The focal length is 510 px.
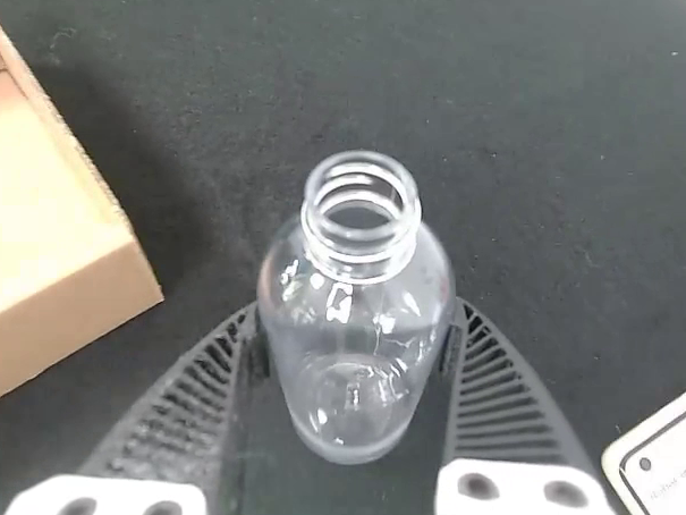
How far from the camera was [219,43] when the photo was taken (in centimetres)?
26.0

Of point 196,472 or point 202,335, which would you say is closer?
point 196,472

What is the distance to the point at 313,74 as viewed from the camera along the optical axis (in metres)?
0.257

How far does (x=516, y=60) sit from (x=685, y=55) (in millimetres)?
102

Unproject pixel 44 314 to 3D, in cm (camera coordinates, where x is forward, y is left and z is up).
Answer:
(15.8, 9.1, -1.8)

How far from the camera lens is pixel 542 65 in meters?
0.275

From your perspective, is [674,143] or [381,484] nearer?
[381,484]

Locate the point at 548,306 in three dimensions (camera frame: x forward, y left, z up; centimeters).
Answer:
(21.6, -8.6, -2.1)

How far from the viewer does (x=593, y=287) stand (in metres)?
0.222

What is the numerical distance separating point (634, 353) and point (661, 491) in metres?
0.052

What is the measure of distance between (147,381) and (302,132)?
0.420 ft

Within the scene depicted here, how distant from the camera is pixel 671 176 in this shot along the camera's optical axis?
252 millimetres

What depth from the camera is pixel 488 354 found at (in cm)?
11.5

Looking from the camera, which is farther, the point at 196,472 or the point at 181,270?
the point at 181,270

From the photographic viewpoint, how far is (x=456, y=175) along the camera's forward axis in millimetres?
240

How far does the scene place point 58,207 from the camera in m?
0.213

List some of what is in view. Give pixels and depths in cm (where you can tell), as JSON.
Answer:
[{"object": "phone", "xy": [665, 464], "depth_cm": 18.9}, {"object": "upright clear bottle", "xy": [353, 328]}]

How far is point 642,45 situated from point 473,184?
5.74 inches
